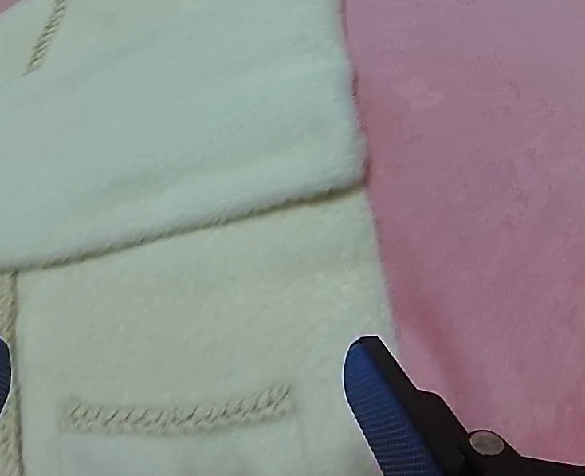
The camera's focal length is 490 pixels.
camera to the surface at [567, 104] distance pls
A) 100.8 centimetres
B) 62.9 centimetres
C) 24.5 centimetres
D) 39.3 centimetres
D) 39.3 centimetres
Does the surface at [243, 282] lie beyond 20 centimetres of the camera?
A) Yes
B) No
A) Yes
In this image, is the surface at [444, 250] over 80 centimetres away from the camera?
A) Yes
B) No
B) No
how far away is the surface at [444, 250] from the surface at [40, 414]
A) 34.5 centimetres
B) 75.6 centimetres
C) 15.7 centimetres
A) 34.5 centimetres
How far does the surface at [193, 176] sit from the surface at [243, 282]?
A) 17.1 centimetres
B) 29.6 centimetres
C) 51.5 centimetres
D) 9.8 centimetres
D) 9.8 centimetres
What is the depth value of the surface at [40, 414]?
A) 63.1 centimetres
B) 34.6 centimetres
B) 34.6 centimetres
